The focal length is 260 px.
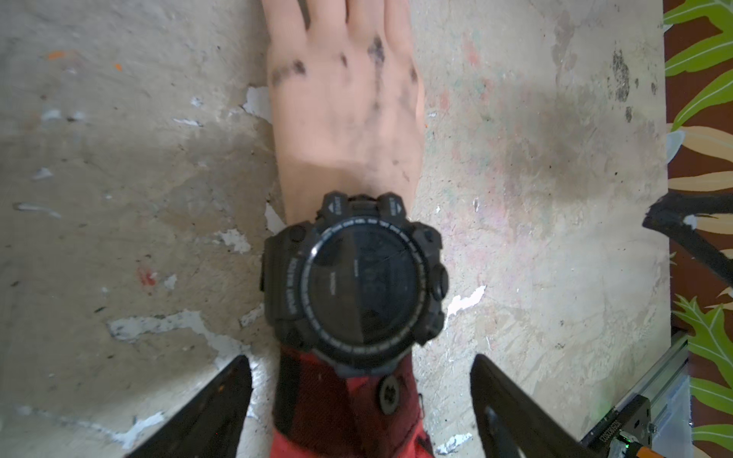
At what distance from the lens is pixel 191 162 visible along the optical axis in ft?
0.37

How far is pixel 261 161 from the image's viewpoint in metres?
0.13

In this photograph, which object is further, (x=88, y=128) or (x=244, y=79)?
(x=244, y=79)

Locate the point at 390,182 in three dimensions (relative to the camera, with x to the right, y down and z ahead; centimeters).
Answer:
(1.1, -1.7, 10.9)

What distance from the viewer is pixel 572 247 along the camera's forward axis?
264 millimetres

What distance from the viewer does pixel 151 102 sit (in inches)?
4.17

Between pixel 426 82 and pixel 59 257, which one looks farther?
pixel 426 82

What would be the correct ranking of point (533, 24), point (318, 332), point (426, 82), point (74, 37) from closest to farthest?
point (318, 332) < point (74, 37) < point (426, 82) < point (533, 24)

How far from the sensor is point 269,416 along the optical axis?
129 mm

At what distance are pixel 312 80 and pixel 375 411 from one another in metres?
0.12

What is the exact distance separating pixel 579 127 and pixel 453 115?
181 mm

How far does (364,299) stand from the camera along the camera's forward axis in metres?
0.08

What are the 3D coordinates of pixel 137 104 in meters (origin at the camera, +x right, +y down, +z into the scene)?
(-0.092, -0.046, 0.104)

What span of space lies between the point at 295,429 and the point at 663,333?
56.8 cm

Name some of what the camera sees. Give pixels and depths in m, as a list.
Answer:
- watch [357,281]: 0.081 m

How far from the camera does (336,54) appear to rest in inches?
3.90

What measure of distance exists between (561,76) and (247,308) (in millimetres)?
328

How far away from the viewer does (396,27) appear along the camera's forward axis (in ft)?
0.37
